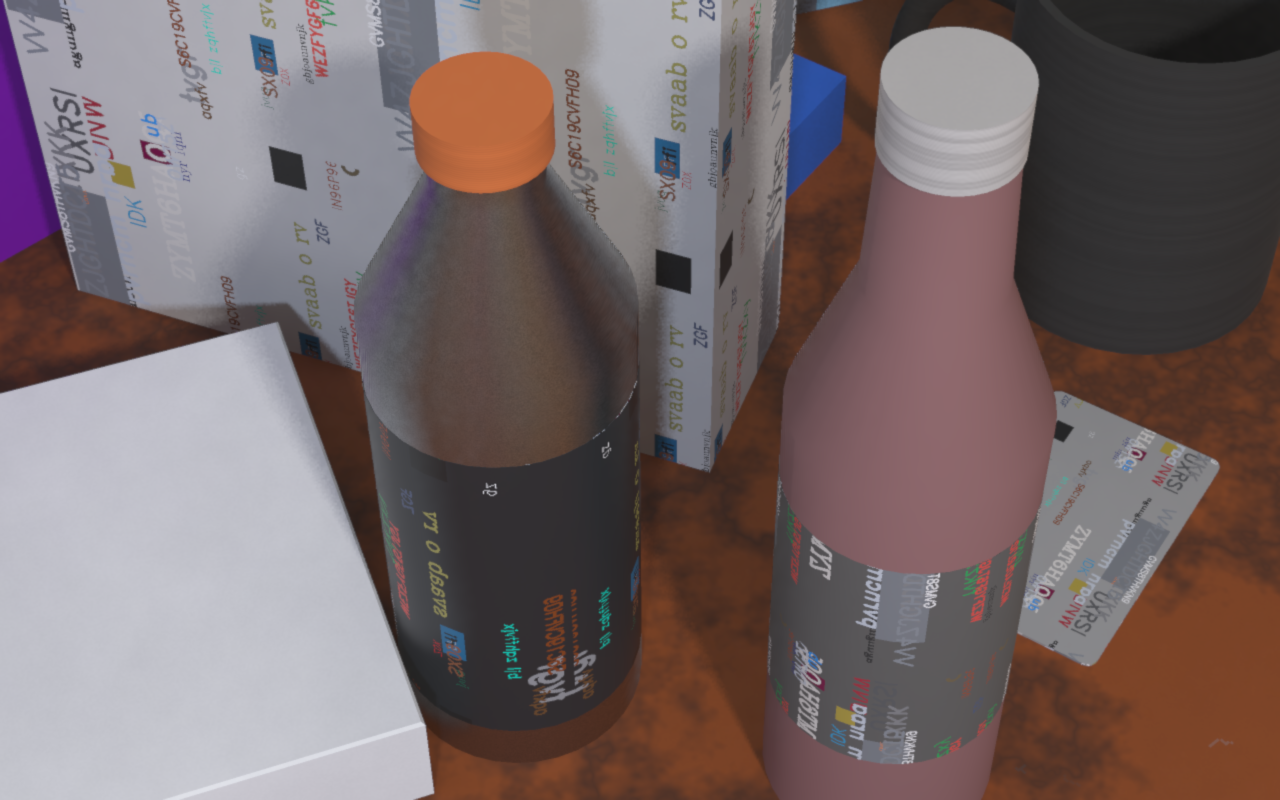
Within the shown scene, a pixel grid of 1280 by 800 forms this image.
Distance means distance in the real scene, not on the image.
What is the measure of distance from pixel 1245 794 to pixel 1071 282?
0.547 ft

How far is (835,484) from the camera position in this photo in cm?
51.2

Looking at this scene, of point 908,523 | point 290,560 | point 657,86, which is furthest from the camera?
point 290,560

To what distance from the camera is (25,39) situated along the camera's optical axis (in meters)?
0.67

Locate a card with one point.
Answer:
(1104, 525)

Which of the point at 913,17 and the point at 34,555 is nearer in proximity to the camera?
the point at 34,555

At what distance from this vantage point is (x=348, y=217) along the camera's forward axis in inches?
26.37

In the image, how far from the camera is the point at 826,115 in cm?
76.7

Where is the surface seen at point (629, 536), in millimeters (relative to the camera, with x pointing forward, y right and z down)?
(588, -3, 33)

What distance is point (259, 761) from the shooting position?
58.9 centimetres

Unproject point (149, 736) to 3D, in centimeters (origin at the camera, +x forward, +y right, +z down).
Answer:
(59.4, -12.2, 8.4)

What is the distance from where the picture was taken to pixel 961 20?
2.717ft

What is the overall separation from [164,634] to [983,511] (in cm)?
22.4

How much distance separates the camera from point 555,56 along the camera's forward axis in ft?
1.96

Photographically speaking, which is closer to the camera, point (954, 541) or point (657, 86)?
point (954, 541)

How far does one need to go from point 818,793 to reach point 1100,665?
0.10 meters

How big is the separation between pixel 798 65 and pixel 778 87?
0.424 feet

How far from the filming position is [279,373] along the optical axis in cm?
67.5
